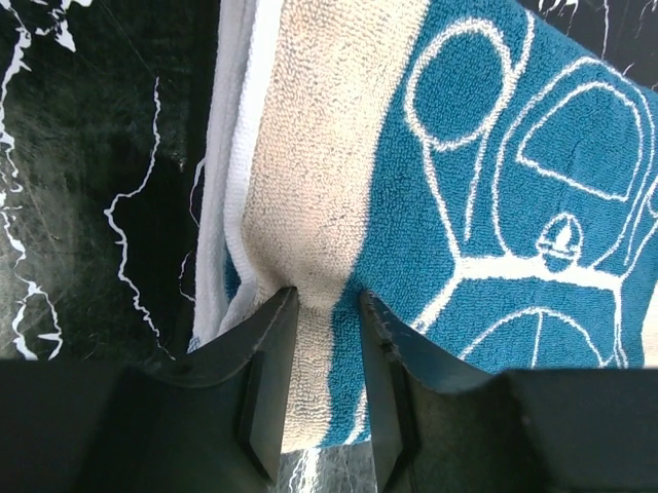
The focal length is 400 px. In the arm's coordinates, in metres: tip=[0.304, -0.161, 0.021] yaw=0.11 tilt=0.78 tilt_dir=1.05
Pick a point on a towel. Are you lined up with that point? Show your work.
Towel: at (439, 156)
Spot straight below the gripper: (325, 302)
Offset right in the image ≈ 0.039 m
Offset up in the image ≈ 0.054 m
Image right, in the arm's axes = (cos(yaw), sin(yaw)) = (cos(0.11), sin(0.11)) = (0.994, 0.110)
Image up, in the arm's axes = (-sin(yaw), cos(yaw)) = (-0.110, 0.994)
Move = offset right * image right + offset up * image up = 0.039 * (0.994, 0.110) + 0.054 * (-0.110, 0.994) = (0.033, 0.058) m
Target = tip + move = (0.304, -0.161) + (0.033, 0.058) = (0.337, -0.103) m
Distance to move = sqrt(0.033^2 + 0.058^2) = 0.067 m
Lined up (within 0.02 m)? 0.067 >= 0.02, so no
